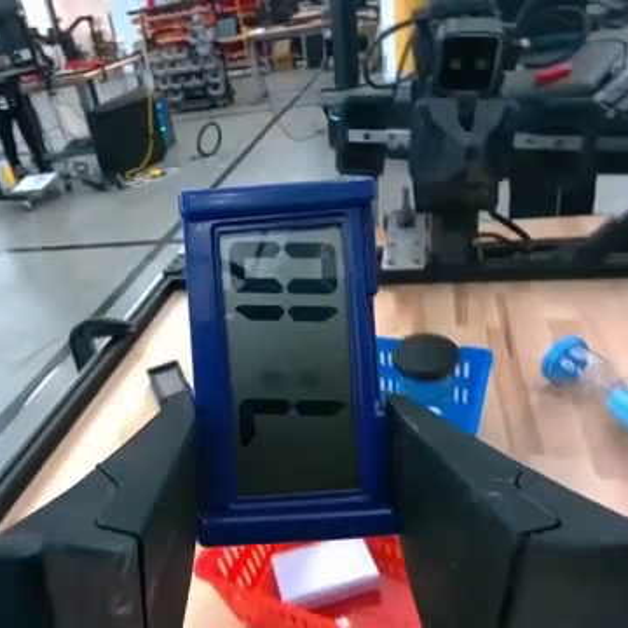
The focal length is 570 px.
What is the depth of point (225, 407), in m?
0.098
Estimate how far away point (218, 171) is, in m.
4.240
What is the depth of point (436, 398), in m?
0.393
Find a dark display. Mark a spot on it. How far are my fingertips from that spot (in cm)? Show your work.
Where the fingertips would meet: at (294, 418), depth ≈ 11.0 cm
Dark display: at (292, 349), depth ≈ 9.9 cm
Forward = object depth - fingertip depth = 9.9 - 11.0 = -1.1 cm
Right of the fingertips ≈ -0.1 cm
Down from the fingertips ≈ -1.4 cm
Distance = sqrt(forward^2 + right^2 + down^2) = sqrt((-1.1)^2 + (-0.1)^2 + (-1.4)^2) = 1.8 cm
